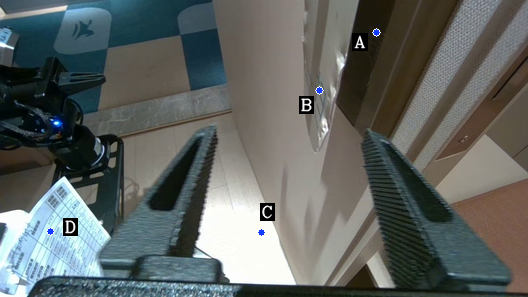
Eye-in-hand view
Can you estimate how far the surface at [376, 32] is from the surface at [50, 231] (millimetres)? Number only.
447
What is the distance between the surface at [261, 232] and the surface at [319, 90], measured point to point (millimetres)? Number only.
904
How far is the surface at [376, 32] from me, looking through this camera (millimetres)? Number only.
172
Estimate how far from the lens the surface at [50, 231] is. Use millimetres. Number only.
358
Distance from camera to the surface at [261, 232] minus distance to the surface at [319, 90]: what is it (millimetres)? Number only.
829
